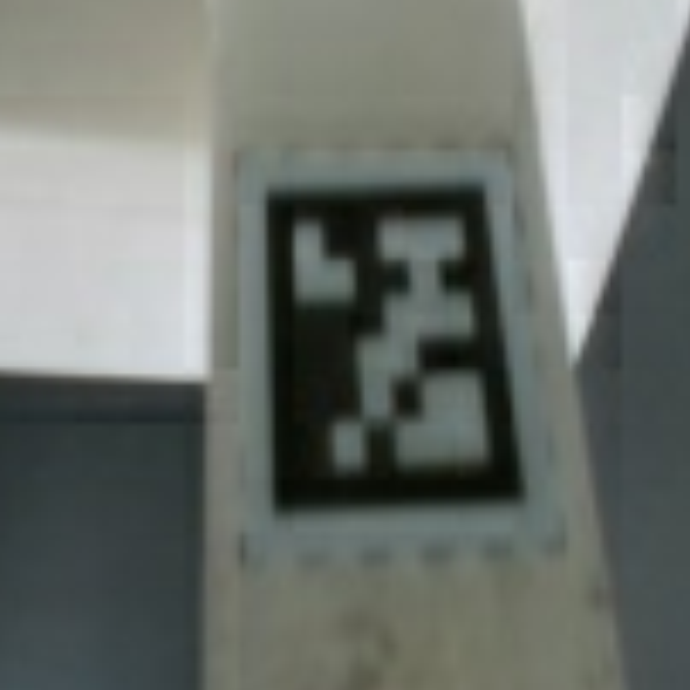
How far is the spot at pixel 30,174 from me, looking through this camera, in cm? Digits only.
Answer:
14.1
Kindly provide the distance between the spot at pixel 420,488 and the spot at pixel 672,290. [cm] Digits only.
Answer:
13.8
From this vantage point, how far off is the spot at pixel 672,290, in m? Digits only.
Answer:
0.210
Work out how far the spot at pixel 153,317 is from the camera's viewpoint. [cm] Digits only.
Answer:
15.5
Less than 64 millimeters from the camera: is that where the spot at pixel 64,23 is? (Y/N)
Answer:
N
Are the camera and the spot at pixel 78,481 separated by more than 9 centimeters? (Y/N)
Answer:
Y
